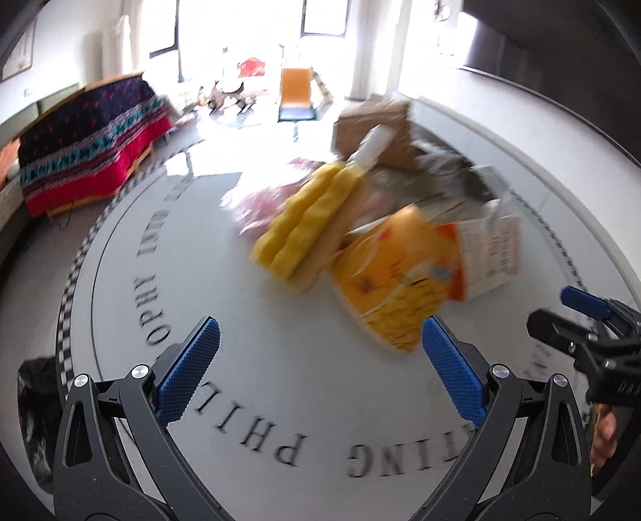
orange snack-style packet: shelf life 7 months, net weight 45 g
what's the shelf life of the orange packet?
7 months

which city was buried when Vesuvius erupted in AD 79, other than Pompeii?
Herculaneum was also buried by the eruption.

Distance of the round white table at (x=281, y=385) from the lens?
~5.9 inches

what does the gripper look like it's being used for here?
It seems to be picking up or sorting items from a cluttered pile on the table.

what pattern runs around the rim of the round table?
A black and white checkered border runs around the rim.

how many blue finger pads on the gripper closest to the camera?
Two

